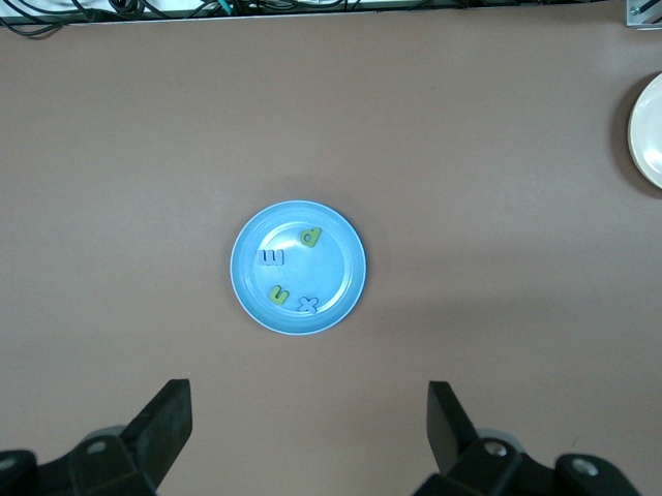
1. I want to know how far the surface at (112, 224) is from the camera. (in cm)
From the lens, the surface at (112, 224) is about 60.8 cm away.
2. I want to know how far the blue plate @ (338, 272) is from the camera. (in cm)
The camera sees the blue plate @ (338, 272) at a depth of 61.2 cm.
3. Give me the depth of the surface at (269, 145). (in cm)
The camera sees the surface at (269, 145) at a depth of 61.0 cm.
